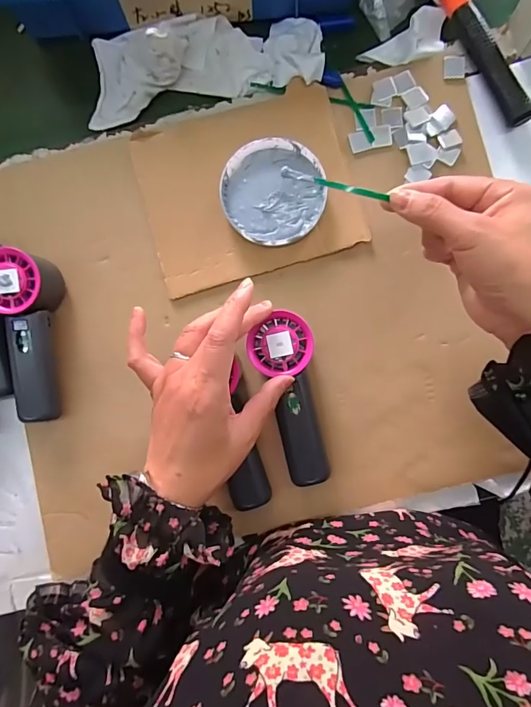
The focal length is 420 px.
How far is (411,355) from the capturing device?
15.95 inches

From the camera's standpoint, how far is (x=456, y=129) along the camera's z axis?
422 millimetres

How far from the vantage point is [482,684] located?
0.179 meters

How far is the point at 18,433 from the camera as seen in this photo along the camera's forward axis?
16.68 inches

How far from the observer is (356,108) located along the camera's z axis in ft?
1.403

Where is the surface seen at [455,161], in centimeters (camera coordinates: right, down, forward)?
(18.8, -18.9, 41.9)

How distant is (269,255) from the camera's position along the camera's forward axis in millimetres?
417

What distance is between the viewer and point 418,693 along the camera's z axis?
0.180 m

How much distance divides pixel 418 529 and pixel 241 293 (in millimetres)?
240

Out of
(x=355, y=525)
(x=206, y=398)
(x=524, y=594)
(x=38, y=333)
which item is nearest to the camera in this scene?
(x=524, y=594)

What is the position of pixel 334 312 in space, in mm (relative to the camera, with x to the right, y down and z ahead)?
(67, -39, 409)

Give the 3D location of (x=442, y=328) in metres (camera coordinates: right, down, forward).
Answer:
(0.170, -0.024, 0.405)

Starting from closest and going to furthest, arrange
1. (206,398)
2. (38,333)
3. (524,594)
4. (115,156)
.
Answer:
1. (524,594)
2. (206,398)
3. (38,333)
4. (115,156)

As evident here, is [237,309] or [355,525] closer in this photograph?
[237,309]

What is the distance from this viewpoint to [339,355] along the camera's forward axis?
1.331ft

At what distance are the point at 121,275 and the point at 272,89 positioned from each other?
24.4cm

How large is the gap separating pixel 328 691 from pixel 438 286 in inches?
13.36

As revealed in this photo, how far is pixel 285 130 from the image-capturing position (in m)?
0.427

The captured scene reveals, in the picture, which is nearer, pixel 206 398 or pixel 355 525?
pixel 206 398

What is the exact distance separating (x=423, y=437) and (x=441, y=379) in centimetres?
5.9

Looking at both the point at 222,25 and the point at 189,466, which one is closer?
the point at 189,466

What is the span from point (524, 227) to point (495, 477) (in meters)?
0.235

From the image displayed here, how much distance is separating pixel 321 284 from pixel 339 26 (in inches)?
10.77
